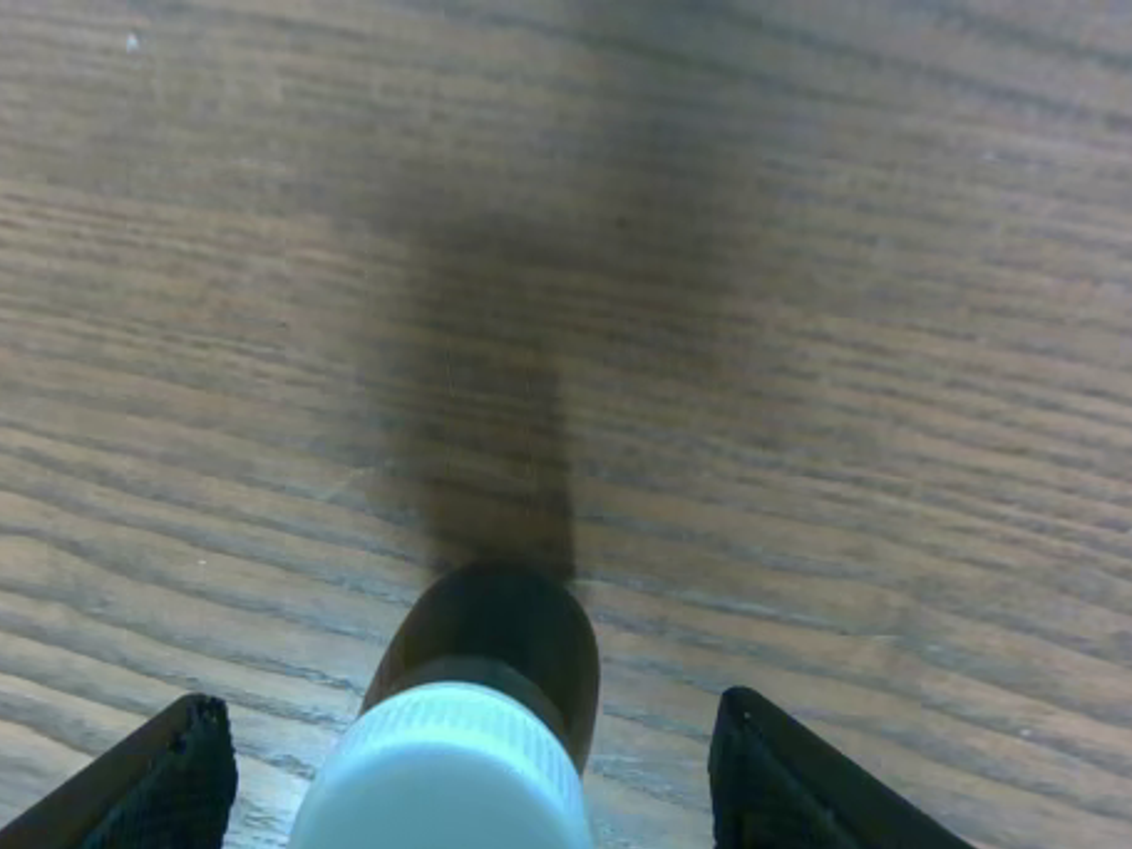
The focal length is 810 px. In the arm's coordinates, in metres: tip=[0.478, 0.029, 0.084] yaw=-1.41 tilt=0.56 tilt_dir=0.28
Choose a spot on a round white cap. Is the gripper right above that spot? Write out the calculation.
Round white cap: pixel (440, 808)
Going straight down, the gripper lands at: (442, 734)
Error right in the picture ≈ 0.002 m
Error up in the picture ≈ -0.001 m
Picture right, in the arm's axes = (cos(yaw), sin(yaw)) = (cos(-1.41), sin(-1.41)) = (0.160, -0.987)
Picture up, in the arm's axes = (-sin(yaw), cos(yaw)) = (0.987, 0.160)
Move = error right × picture right + error up × picture up = 0.002 × (0.160, -0.987) + (-0.001) × (0.987, 0.160) = (-0.001, -0.002) m
Goal = tip + move = (0.478, 0.029) + (-0.001, -0.002) = (0.477, 0.027) m
Distance to move = √((-0.001)² + (-0.002)²) = 0.002 m
Lined up (within 0.02 m)? 0.002 < 0.02, so yes
